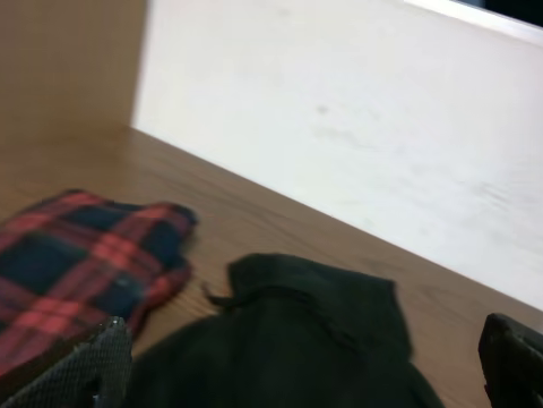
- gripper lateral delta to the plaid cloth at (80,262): Left: 0.169 m
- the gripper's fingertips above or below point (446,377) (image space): Above
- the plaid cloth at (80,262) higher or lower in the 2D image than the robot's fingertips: Higher
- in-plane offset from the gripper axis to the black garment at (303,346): Right: 0.006 m; down: 0.158 m
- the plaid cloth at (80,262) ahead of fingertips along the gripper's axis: 0.166 m
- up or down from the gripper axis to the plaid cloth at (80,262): Down
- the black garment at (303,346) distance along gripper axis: 0.142 m
